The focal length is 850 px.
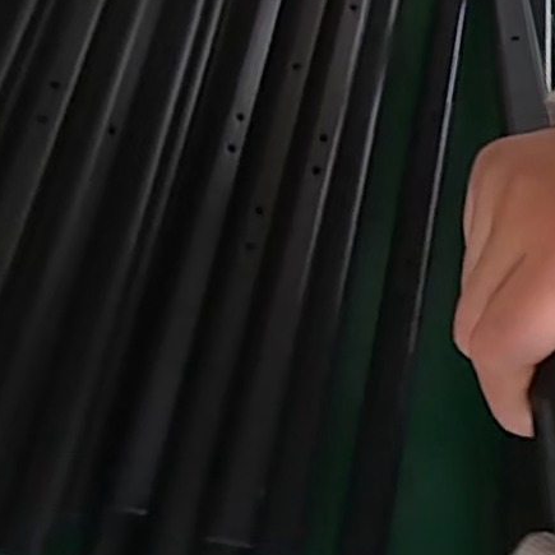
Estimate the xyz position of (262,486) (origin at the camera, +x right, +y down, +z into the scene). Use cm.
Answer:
(-0.5, 9.8, 42.3)

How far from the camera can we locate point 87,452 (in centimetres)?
42.2

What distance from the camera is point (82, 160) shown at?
468mm

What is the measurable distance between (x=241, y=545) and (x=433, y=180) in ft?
0.72

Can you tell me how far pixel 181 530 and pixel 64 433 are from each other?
70mm

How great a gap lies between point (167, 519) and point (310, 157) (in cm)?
20.1

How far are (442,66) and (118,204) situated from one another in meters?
0.21

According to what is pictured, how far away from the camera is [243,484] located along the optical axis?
0.42 meters

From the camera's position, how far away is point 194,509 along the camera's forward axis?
0.42 meters

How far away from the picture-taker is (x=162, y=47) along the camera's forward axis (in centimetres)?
50.6

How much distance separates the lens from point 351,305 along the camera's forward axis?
1.508 feet

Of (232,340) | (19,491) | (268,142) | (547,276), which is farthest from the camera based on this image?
(268,142)

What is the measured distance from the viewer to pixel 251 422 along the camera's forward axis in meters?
0.43

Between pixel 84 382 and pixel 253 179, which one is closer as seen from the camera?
pixel 84 382

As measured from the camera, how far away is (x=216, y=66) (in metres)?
0.51

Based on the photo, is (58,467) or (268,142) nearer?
(58,467)

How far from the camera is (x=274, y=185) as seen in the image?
48.1cm

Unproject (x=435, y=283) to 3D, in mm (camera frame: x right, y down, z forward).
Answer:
(88, 3, 467)

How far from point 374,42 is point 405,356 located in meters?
0.20

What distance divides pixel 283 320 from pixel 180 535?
0.11 m

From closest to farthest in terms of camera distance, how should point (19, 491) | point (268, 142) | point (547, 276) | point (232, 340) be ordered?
1. point (547, 276)
2. point (19, 491)
3. point (232, 340)
4. point (268, 142)

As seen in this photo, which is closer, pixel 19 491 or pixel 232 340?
pixel 19 491

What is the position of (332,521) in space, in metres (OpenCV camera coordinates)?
(0.028, 0.117, 0.429)
